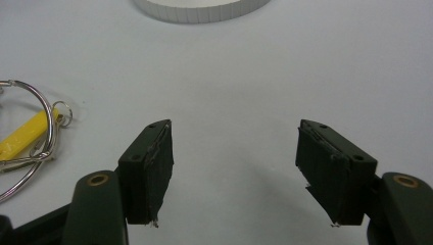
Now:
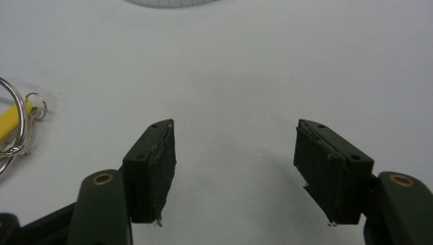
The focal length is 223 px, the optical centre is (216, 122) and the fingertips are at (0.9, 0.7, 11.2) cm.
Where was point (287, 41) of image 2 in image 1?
[295, 54]
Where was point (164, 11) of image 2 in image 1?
[183, 27]
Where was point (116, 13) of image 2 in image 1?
[137, 27]
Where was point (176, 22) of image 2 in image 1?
[193, 37]
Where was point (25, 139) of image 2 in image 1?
[52, 145]
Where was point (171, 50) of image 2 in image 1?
[187, 63]
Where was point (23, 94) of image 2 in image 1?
[51, 102]
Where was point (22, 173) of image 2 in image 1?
[49, 177]
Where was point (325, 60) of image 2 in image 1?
[331, 73]
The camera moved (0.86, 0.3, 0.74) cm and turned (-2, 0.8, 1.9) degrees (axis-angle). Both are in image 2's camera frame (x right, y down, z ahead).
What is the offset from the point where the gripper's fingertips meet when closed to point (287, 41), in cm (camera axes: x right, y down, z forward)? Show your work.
Same point in image 1: (295, 54)
Lens distortion: small
Corrected for the turn = (295, 54) rotated by (2, -0.8, -1.9) degrees = (290, 43)
Shift in x = 290 - 287 = 3 px, too small to triangulate
Depth by eye ≈ 16.5 cm
Right of the camera = (x - centre x) * depth / focal length = (287 - 216) * 16.5 / 223 = 5.3 cm
Down from the camera = (y - centre y) * depth / focal length = (41 - 122) * 16.5 / 223 = -6.0 cm
From the fingertips = (right, down, depth) - fingertips = (5.3, -6.0, 16.5) - (0.9, 0.7, 11.2) = (4.4, -6.7, 5.3) cm
Between the fingers? no
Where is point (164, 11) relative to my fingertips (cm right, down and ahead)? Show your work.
Same point in image 1: (183, 27)
Lens distortion: small
Corrected for the turn = (183, 27) rotated by (2, -0.8, -1.9) degrees = (176, 19)
Shift in x = 176 - 164 = 12 px
Pixels from centre = 176 - 216 = -40 px
Depth = (focal length * move right - pixels from centre * move ahead) / shift = (223 * 0.86 - (-40) * 0.74) / 12 = (191.78 - (-29.6)) / 12 = 221.38 / 12 = 18.4 cm
Right of the camera = (x - centre x) * depth / focal length = (164 - 216) * 18.4 / 223 = -4.3 cm
Down from the camera = (y - centre y) * depth / focal length = (11 - 122) * 18.4 / 223 = -9.2 cm
From the fingertips = (right, down, depth) - fingertips = (-4.3, -9.2, 18.4) - (0.9, 0.7, 11.2) = (-5.2, -9.9, 7.2) cm
Between the fingers? no
